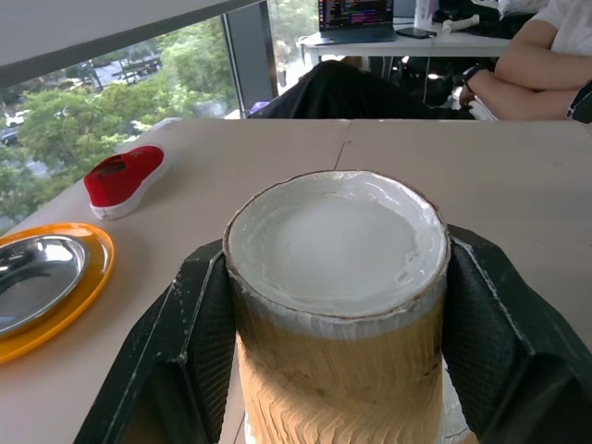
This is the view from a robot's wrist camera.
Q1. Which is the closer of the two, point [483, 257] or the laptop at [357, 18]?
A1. point [483, 257]

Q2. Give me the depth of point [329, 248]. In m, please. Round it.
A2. 0.09 m

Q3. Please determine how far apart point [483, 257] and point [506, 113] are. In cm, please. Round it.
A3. 97 cm

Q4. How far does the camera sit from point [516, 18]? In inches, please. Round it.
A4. 39 in

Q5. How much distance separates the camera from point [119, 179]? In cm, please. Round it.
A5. 48 cm

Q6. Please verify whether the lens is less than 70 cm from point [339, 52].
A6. no

